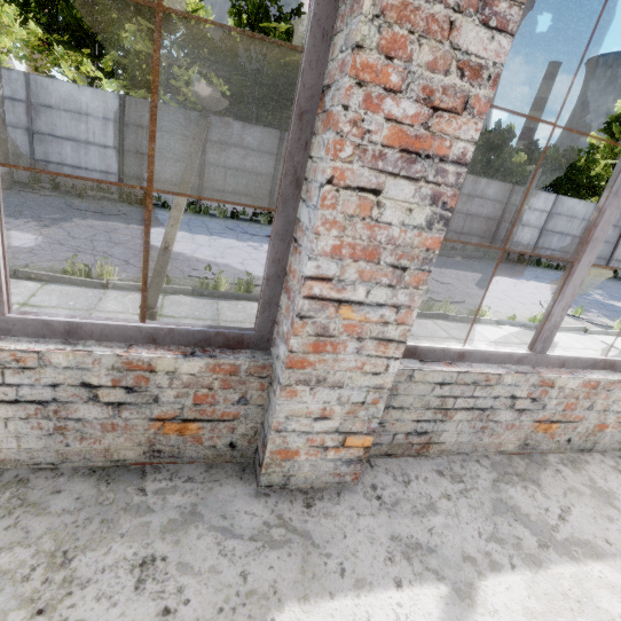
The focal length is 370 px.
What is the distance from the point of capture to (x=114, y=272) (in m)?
7.38

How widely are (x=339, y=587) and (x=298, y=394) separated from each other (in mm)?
855

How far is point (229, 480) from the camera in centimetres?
205

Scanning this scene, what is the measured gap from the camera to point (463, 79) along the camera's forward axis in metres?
1.39

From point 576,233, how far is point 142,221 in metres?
22.5

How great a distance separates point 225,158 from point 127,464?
48.5ft

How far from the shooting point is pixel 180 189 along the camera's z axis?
3059 mm

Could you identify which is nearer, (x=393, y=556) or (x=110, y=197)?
(x=393, y=556)

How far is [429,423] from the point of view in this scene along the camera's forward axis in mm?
2462

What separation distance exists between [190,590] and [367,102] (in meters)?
2.05

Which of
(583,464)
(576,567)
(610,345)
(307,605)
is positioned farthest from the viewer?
(610,345)

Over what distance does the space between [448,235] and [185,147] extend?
13.2m

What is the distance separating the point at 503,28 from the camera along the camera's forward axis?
4.42 feet

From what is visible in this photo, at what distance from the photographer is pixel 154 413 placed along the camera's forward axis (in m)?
1.89

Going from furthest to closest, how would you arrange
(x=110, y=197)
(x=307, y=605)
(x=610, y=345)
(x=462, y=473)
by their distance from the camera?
1. (x=110, y=197)
2. (x=610, y=345)
3. (x=462, y=473)
4. (x=307, y=605)

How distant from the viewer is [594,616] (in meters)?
1.85

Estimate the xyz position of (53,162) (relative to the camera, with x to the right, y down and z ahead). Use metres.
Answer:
(-9.67, -5.57, 13.18)

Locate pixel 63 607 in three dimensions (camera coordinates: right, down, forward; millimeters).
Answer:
(-931, 1118, 1372)

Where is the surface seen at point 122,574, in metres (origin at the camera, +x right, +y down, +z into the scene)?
(-0.78, 1.09, 1.52)

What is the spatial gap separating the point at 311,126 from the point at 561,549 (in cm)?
263

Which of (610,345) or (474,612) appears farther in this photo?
(610,345)

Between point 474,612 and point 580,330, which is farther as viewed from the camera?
point 580,330

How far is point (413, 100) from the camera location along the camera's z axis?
4.51 feet
